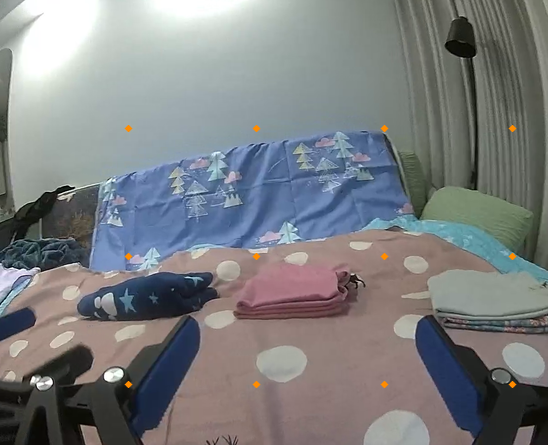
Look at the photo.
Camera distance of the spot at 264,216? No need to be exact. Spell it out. Forty-six inches.
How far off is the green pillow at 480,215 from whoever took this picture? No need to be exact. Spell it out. Thirty-one inches.
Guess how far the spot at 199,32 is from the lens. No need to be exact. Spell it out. Fifty-one inches.
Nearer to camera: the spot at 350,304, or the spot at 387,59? The spot at 350,304.
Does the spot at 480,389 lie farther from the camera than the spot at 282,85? No.
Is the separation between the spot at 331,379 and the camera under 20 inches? Yes.
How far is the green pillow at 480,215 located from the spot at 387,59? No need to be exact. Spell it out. Forty-three inches.
